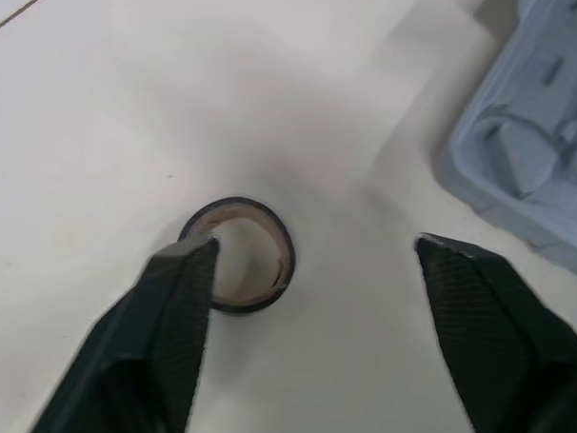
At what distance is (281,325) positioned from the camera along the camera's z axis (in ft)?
0.405

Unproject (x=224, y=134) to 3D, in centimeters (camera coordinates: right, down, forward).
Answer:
(-2.6, -3.3, 15.0)

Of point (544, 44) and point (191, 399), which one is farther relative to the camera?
point (544, 44)

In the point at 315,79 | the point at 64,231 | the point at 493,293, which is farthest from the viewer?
the point at 315,79

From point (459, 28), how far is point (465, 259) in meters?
0.142

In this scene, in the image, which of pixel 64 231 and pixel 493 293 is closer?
pixel 493 293

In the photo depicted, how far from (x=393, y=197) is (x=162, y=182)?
8.8 cm

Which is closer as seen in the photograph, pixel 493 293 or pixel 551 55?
pixel 493 293

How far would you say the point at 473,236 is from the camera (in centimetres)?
14.3

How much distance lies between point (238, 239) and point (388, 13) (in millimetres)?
128

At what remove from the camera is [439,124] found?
0.512 ft

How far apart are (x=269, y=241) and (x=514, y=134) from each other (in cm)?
10.7

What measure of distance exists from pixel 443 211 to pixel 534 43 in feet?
0.299

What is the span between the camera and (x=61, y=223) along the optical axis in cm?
13.3

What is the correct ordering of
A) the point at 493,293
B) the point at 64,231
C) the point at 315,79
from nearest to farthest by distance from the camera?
the point at 493,293 < the point at 64,231 < the point at 315,79

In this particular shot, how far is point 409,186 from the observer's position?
0.482 feet

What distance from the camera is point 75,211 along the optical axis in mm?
135

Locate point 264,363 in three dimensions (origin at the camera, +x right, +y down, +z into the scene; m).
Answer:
(-0.008, 0.045, 0.116)

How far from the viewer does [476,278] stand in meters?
0.073

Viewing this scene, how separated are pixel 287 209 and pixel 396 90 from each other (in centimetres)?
7.2

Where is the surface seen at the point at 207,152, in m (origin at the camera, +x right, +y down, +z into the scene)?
(-0.032, -0.025, 0.146)

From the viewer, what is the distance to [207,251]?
0.099m

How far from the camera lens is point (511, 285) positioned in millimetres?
69
